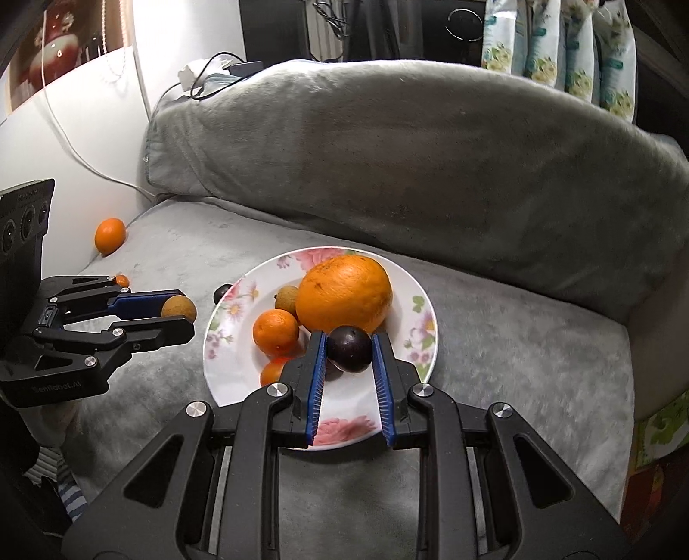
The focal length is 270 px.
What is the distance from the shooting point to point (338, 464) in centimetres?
13.9

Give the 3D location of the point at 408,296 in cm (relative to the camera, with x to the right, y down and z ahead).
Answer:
(4.9, 1.9, 20.6)

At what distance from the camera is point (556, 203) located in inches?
6.56

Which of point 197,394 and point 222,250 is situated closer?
point 197,394

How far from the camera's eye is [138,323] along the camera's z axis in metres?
0.114

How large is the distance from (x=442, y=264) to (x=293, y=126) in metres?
0.213

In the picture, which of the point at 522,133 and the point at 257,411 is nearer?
the point at 257,411

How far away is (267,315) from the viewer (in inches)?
7.59

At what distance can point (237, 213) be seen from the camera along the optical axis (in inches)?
15.17

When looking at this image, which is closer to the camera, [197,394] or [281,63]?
[197,394]

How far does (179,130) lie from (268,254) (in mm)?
310

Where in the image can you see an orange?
(110, 235)

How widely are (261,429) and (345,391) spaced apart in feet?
0.408

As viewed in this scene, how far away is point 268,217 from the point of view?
361mm

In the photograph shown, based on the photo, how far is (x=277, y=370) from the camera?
16.3cm

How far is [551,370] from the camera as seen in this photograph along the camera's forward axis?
16.0 centimetres

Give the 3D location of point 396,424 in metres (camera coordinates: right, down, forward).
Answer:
(0.015, 0.045, 0.068)

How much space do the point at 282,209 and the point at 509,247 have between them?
0.906 ft

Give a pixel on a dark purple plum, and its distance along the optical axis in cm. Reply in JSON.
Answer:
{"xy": [350, 348], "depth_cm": 11.4}
